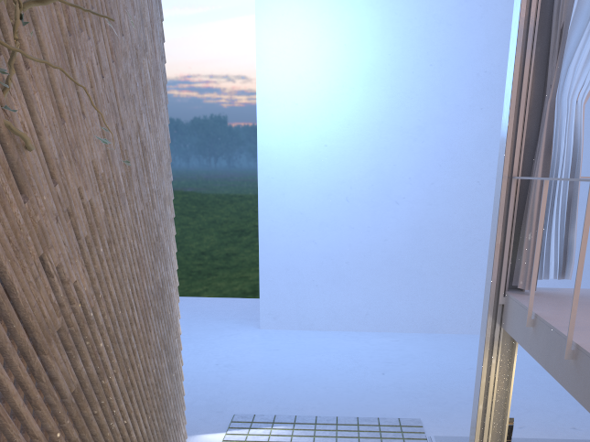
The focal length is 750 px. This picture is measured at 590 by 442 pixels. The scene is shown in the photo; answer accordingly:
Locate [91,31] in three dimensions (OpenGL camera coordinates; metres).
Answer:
(-0.68, 0.59, -3.00)

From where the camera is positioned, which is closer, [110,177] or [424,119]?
[110,177]

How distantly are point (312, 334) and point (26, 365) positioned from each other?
787 centimetres

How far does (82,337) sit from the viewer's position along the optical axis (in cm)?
245

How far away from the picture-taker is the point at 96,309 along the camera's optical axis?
8.58 ft

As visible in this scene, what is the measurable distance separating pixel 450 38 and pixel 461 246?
2221 mm

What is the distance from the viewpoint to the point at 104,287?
2790mm

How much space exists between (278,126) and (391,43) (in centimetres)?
154

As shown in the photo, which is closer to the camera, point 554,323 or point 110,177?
point 554,323

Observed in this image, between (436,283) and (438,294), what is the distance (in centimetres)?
14

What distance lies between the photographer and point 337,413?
6.31 m

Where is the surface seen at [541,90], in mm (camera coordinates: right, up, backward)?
(1056, 521, -3608)

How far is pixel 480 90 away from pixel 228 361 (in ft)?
14.1

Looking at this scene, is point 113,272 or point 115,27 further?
point 115,27

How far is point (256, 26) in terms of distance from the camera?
9.80m

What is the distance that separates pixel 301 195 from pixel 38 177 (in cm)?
786

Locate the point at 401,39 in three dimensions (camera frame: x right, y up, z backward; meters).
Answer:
(1.20, 1.88, -9.72)

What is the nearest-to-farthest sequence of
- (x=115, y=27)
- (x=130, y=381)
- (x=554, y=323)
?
(x=554, y=323), (x=130, y=381), (x=115, y=27)

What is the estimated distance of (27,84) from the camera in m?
2.04

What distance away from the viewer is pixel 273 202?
32.5 feet

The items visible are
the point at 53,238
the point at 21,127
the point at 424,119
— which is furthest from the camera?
the point at 424,119

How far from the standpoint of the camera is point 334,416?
617cm

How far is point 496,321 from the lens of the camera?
3.60 meters
